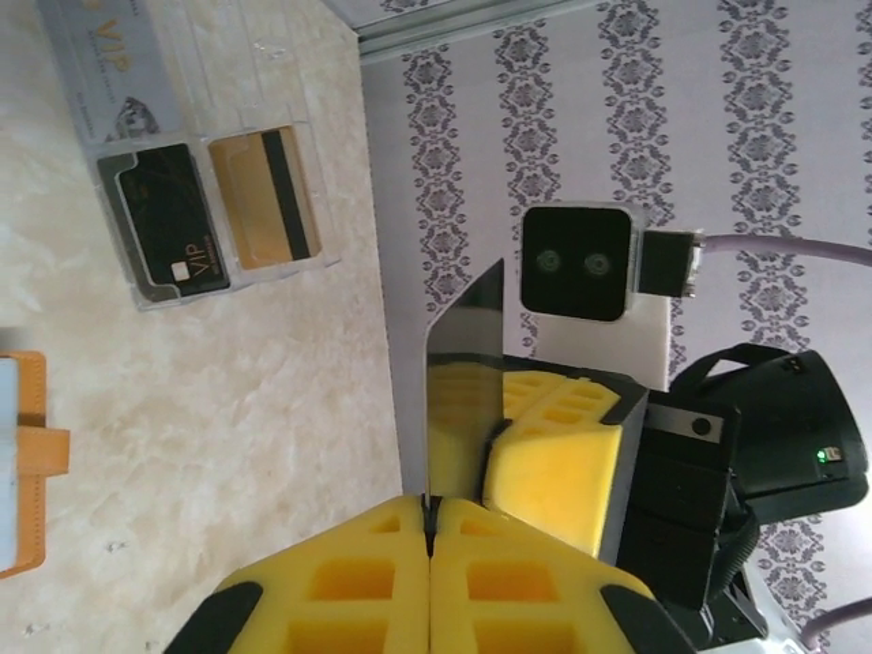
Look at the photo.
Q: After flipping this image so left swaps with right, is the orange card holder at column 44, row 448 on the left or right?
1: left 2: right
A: 2
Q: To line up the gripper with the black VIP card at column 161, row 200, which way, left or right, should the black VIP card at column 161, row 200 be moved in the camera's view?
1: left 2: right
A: 2
